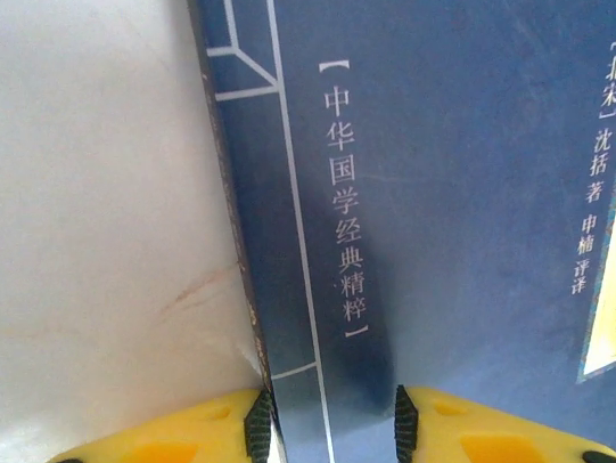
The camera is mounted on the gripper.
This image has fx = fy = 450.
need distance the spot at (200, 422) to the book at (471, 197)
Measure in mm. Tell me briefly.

Somewhere around 63 millimetres.

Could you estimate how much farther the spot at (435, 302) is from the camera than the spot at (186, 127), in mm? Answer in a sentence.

It's 23 millimetres farther away.

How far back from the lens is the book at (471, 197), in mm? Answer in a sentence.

It's 85 millimetres away.

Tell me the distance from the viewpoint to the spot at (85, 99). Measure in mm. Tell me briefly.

Roughly 62 millimetres from the viewpoint.

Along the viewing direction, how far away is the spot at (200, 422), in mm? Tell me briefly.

Around 75 millimetres.

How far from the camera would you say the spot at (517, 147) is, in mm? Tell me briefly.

Roughly 84 millimetres from the viewpoint.

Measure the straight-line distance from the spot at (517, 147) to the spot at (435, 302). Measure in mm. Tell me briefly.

Around 34 millimetres.

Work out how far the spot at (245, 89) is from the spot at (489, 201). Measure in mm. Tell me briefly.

Roughly 52 millimetres in a straight line.

